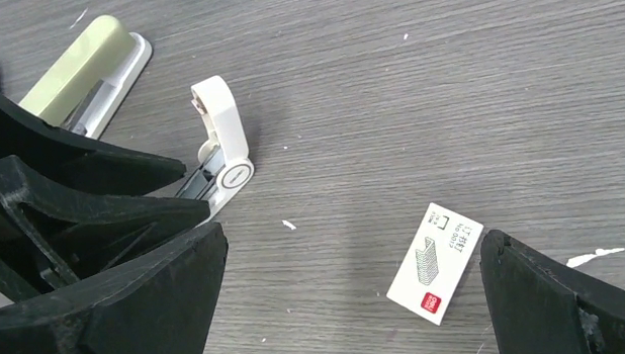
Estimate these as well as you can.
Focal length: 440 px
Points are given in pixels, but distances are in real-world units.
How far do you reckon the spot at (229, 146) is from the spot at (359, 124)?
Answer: 7.9 cm
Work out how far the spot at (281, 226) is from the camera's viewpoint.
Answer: 27.6 cm
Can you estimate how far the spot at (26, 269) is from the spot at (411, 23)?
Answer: 24.3 cm
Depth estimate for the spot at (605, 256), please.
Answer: 19.4 cm
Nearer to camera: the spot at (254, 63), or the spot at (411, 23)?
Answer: The spot at (411, 23)
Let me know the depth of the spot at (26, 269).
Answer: 21.0 cm
